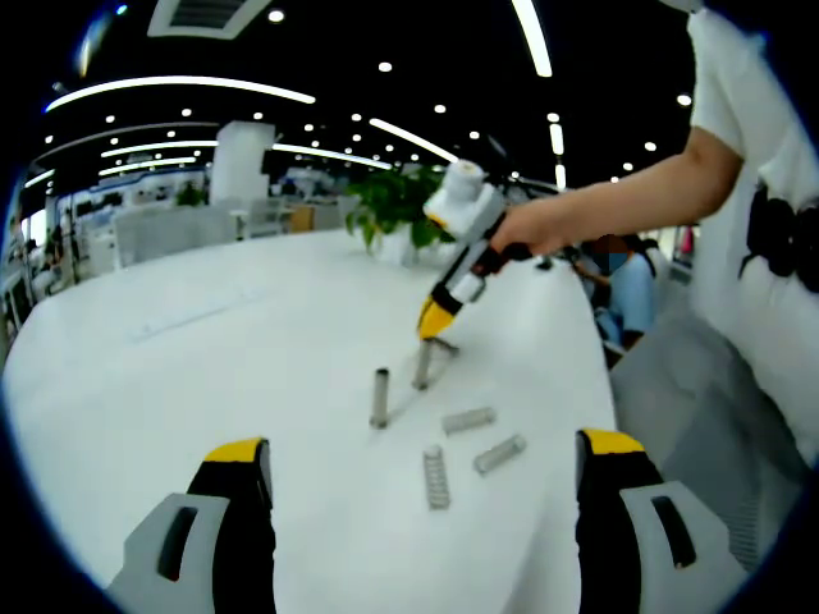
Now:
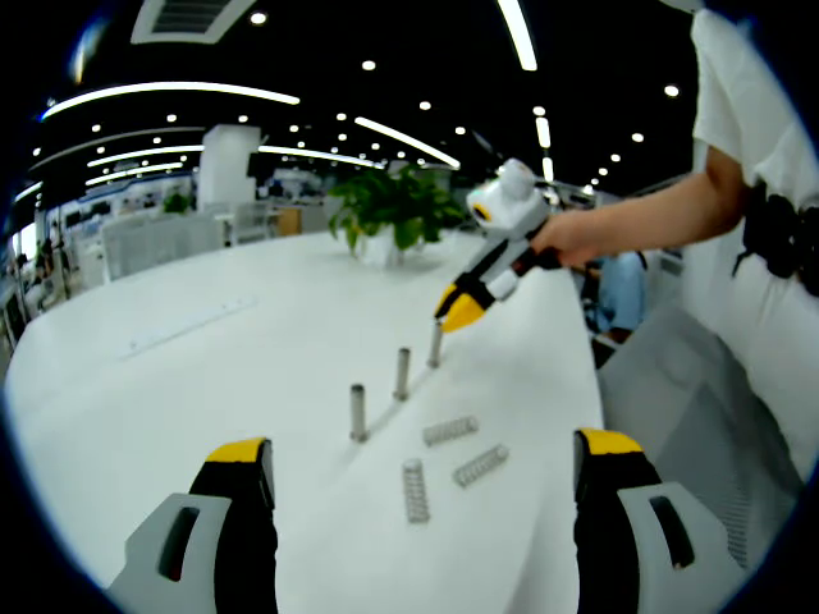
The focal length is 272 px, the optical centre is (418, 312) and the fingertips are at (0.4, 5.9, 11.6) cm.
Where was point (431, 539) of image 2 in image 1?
[450, 525]
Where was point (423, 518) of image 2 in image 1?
[444, 504]
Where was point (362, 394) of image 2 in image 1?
[387, 379]
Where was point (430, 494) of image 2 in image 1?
[450, 481]
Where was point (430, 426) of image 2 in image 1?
[449, 415]
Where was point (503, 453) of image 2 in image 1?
[521, 443]
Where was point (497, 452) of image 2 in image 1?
[515, 442]
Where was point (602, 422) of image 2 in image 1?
[614, 420]
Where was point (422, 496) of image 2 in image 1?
[443, 483]
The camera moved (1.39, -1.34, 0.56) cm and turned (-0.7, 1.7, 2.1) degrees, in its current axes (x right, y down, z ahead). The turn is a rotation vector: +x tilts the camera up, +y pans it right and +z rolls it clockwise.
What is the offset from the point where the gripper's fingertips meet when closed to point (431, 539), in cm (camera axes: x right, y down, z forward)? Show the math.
Match in image 1: (450, 525)
Lens distortion: too large to triangulate
Estimated depth ~ 13.7 cm
Right of the camera ~ 0.9 cm
Down from the camera ~ 15.4 cm
Offset = (right, down, depth) - fingertips = (0.9, 15.4, 13.7) - (0.4, 5.9, 11.6) = (0.5, 9.5, 2.1) cm
Is that point where the fingertips would close? no
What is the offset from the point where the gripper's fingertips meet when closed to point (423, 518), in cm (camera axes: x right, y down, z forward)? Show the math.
Match in image 1: (444, 504)
Lens distortion: too large to triangulate
Estimated depth ~ 15.2 cm
Right of the camera ~ 0.4 cm
Down from the camera ~ 14.5 cm
Offset = (right, down, depth) - fingertips = (0.4, 14.5, 15.2) - (0.4, 5.9, 11.6) = (0.0, 8.6, 3.6) cm
Is that point where the fingertips would close? no
